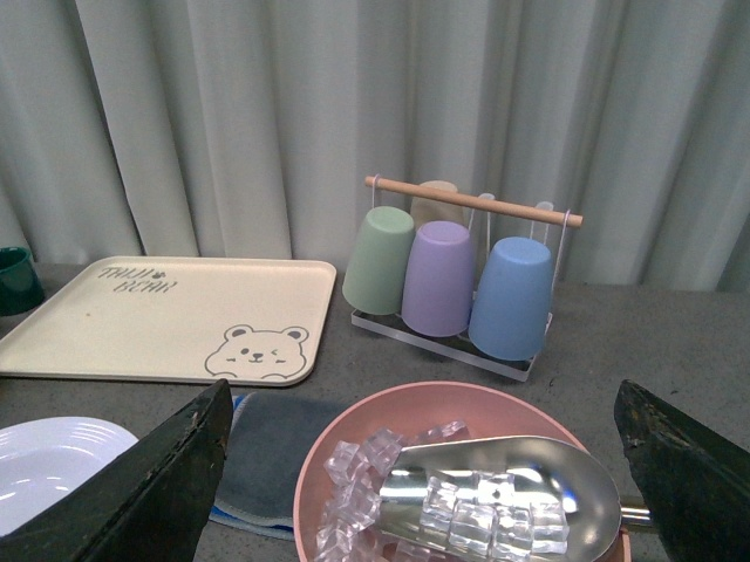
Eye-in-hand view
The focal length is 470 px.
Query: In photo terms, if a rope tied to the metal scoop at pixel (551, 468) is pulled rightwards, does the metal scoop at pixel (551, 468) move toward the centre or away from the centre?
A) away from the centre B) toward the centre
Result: A
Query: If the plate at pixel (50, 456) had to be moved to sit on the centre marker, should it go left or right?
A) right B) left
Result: A
